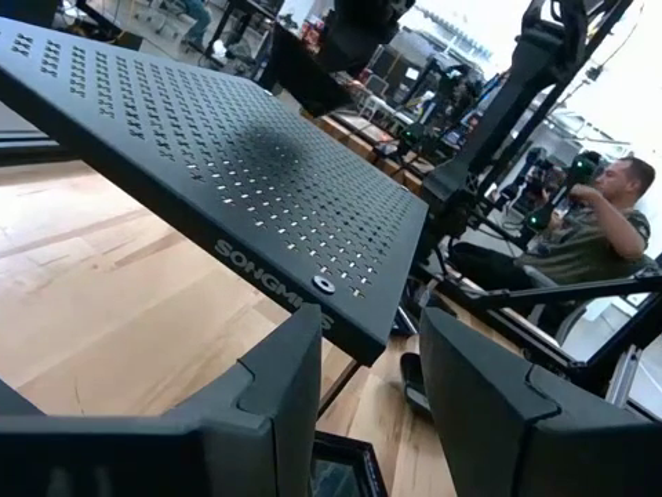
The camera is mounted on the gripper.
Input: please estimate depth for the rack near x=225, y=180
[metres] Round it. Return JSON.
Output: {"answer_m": 0.20}
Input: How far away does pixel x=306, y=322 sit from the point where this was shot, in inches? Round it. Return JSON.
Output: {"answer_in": 4}
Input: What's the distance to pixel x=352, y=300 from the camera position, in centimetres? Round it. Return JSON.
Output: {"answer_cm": 17}
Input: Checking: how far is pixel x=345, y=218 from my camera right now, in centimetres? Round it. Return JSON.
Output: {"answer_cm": 24}
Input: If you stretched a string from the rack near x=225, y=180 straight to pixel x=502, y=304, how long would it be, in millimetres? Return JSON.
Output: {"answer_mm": 687}
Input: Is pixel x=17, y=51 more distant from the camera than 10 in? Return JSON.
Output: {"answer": false}
